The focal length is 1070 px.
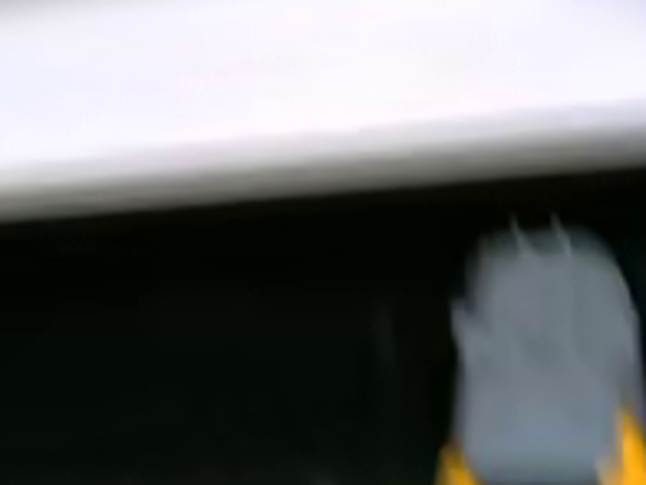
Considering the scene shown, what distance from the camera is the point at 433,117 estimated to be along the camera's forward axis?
0.365 metres

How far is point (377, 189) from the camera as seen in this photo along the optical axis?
48.9 cm

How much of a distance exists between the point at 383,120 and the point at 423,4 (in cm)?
7.9

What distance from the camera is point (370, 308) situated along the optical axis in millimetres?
433

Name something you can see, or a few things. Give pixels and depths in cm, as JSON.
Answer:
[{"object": "truck", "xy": [552, 460], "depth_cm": 28.3}]

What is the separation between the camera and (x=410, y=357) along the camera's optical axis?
0.410 m

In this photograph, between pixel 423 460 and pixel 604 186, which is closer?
pixel 423 460

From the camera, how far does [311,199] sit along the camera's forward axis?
1.617 ft

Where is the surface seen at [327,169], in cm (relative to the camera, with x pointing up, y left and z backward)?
(2.5, -0.2, -36.0)

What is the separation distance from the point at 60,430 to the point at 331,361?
10.7cm

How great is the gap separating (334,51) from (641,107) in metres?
0.125

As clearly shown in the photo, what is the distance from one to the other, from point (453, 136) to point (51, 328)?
0.684 feet

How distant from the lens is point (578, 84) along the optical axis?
0.361 metres

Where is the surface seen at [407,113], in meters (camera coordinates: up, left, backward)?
(0.045, -0.029, -0.368)

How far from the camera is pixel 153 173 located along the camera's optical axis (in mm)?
375

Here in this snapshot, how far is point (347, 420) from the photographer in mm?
393
